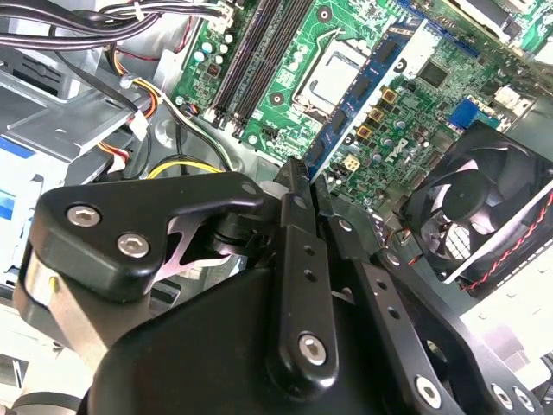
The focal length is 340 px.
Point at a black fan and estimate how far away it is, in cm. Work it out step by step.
Location: (486, 176)
Opposite edges: (420, 248), (518, 144)
Span in the image = √((518 − 420)² + (248 − 144)²) = 143 px
True span ≈ 9.3 cm
Depth = focal length × true span / span in the image = 340 × 9.3 / 143 = 22.1 cm
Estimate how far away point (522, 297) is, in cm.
19.9
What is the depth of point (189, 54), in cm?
28.8
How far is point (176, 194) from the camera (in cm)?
9.7
